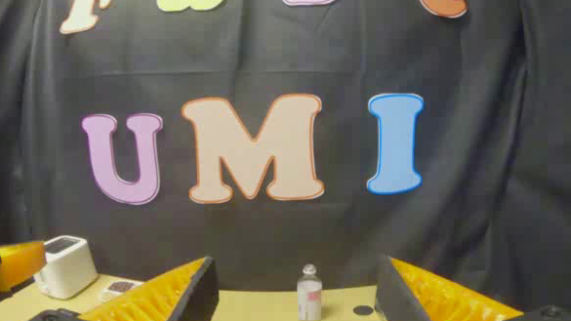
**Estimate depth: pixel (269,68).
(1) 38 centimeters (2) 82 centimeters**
2

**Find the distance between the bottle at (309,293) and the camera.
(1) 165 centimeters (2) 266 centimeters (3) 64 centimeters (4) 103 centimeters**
3

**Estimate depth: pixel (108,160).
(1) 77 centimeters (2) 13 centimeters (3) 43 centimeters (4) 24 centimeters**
1

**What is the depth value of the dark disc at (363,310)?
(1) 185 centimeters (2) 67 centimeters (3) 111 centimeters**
2

